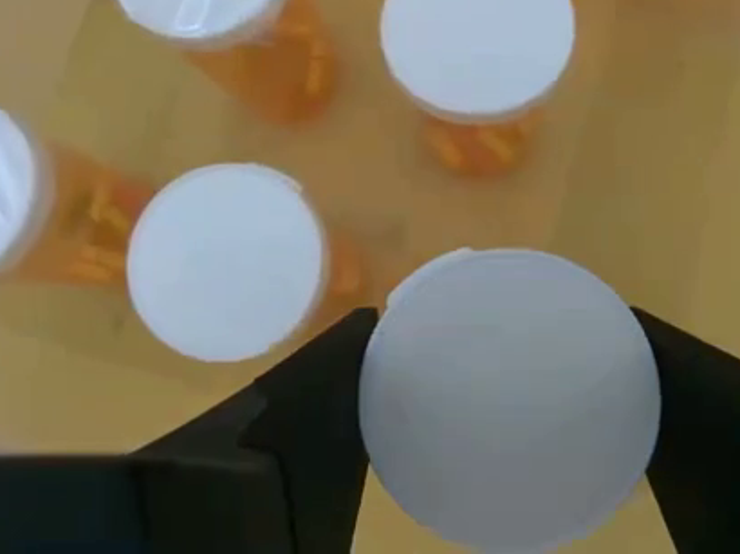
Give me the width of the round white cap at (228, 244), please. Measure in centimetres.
Approx. 4.3 cm

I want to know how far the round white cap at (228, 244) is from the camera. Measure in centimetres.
Approx. 12.5 cm

